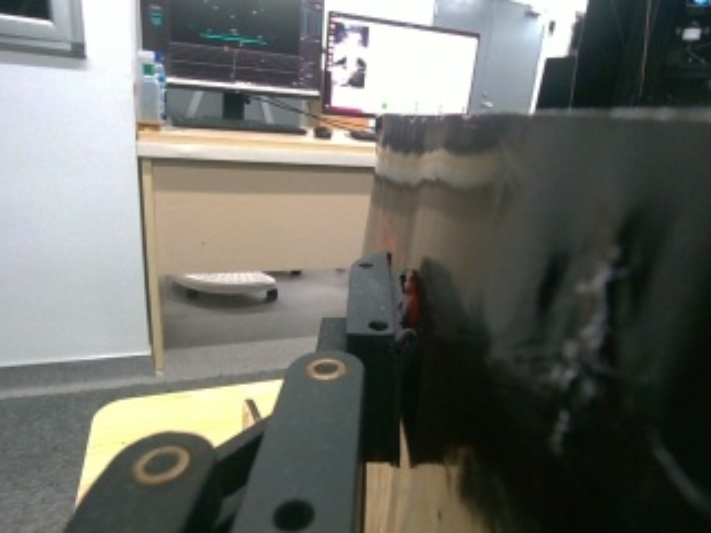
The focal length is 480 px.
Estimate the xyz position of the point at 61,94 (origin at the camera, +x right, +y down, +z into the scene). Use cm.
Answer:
(-72.8, -42.7, 120.7)

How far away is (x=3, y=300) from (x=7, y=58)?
2.060 feet

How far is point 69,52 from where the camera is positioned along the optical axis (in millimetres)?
1174

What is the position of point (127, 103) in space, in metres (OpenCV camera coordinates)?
(-0.588, -0.423, 1.259)

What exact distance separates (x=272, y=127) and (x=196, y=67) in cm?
33.4

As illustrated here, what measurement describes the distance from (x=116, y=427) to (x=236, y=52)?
1549mm

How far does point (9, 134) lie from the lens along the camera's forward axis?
120.4cm

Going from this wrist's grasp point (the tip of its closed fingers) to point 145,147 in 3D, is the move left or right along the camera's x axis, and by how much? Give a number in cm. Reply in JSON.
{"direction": "left", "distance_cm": 57.4}

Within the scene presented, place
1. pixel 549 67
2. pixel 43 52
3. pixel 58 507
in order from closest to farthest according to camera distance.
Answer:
pixel 58 507
pixel 43 52
pixel 549 67

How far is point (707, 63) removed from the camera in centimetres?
126.2

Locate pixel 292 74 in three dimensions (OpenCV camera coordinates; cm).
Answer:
(-22.8, -69.8, 175.3)

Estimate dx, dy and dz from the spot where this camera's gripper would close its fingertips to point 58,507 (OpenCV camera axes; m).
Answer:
(-0.649, 0.510, 0.932)

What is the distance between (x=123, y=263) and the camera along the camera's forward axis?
1.396m

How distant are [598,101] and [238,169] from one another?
1155 mm

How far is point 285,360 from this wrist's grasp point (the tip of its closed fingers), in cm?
159.5

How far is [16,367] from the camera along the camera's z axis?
1.399 m

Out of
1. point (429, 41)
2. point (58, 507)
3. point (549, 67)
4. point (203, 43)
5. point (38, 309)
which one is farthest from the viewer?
point (549, 67)

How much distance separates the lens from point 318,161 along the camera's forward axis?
4.814ft

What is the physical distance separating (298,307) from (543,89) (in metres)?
1.541

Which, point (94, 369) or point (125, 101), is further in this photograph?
point (94, 369)

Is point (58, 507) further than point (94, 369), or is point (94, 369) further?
point (94, 369)

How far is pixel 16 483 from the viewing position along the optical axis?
3.600 ft

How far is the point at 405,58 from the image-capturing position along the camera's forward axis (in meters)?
1.802

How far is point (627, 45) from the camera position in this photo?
142.2cm

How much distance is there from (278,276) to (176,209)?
1.012 metres

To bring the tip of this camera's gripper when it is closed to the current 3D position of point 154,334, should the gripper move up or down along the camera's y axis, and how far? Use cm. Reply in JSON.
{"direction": "down", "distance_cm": 19.8}
